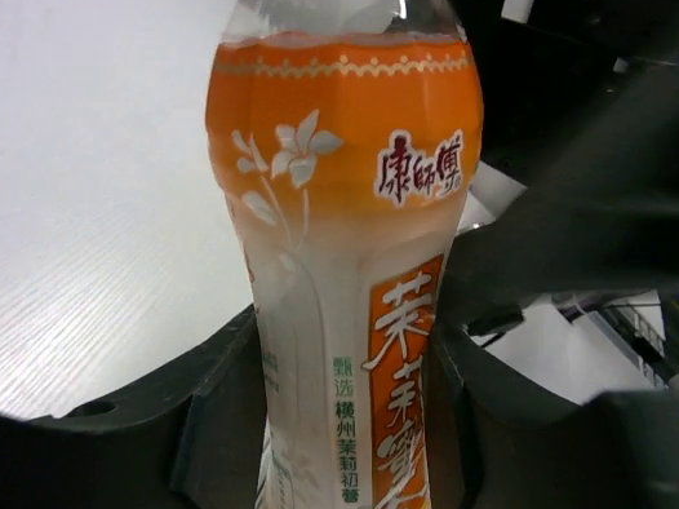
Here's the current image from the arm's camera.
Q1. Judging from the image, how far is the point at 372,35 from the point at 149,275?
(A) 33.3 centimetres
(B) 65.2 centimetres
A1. (A)

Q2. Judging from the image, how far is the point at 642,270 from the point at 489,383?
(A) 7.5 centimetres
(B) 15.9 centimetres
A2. (A)

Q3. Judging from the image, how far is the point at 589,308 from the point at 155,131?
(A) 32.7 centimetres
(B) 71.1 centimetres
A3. (B)

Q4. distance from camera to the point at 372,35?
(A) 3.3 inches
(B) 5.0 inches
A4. (A)

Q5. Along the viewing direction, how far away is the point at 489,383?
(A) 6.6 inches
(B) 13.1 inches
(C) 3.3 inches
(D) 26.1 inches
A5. (C)

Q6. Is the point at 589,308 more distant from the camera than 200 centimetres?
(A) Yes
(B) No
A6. (B)

